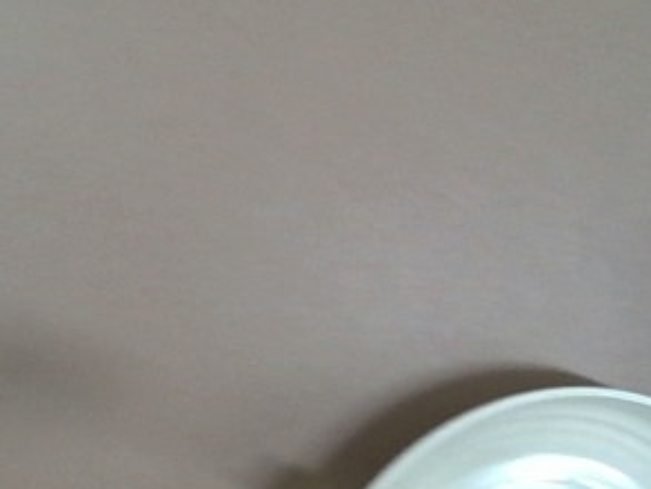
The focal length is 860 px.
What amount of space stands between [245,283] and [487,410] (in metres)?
0.092

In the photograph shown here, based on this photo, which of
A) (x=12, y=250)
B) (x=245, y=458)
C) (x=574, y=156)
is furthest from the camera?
(x=574, y=156)

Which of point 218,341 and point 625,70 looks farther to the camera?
point 625,70

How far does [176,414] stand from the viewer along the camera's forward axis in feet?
0.960

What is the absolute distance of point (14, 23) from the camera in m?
0.276

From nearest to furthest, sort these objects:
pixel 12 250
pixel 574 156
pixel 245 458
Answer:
pixel 12 250 < pixel 245 458 < pixel 574 156

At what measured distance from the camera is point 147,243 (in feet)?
0.947

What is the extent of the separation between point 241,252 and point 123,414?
0.068 meters

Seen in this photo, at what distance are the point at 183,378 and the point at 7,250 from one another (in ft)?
0.239

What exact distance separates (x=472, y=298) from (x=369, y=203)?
0.052 metres

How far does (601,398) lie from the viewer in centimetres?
30.3

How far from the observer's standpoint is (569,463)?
0.319 meters

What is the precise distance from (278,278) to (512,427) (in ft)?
0.320

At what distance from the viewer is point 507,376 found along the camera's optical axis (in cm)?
32.1

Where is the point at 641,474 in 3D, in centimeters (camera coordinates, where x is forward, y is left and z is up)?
(32.3, -11.6, -8.5)

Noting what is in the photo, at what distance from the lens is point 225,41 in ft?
0.961

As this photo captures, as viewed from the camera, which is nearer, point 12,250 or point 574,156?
point 12,250

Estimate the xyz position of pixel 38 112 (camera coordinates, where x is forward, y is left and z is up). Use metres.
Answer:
(0.279, 0.094, 0.043)

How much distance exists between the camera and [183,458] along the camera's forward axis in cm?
29.4

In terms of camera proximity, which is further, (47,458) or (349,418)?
(349,418)

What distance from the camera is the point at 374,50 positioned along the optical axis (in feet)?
1.001

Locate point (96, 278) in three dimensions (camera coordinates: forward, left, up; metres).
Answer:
(0.285, 0.077, -0.012)

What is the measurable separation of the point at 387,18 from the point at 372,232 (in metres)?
0.075
